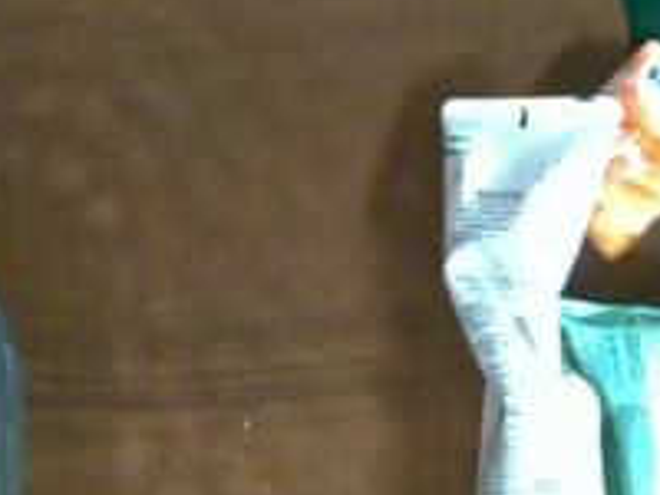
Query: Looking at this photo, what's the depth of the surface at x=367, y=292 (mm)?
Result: 444 mm.
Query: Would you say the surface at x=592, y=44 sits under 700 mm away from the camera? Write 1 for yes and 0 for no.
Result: 1
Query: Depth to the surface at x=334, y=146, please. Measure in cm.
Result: 46.0 cm.
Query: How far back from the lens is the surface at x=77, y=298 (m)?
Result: 0.457 m.
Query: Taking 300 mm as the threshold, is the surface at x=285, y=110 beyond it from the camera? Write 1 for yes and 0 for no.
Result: 1
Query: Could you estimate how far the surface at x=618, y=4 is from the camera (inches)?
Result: 18.1 in.
